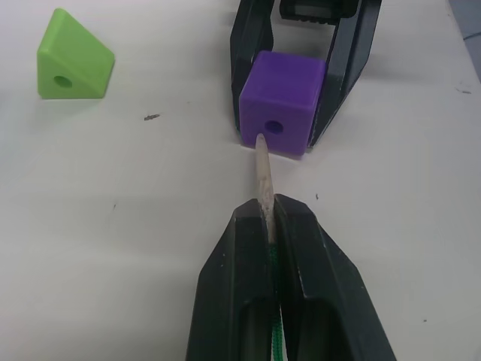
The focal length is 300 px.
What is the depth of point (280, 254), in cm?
7.4
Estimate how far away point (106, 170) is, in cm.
12.1
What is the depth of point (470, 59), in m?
0.148
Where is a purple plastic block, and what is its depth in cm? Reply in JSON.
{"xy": [279, 95], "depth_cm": 10.5}
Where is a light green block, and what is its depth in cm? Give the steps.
Pixel: (74, 63)
Edges: (75, 19), (75, 98)
Size in the image = 98 - 19 = 79 px
Actual size ≈ 3.5 cm
Depth = focal length * actual size / size in the image = 300 * 3.5 / 79 = 13.3 cm
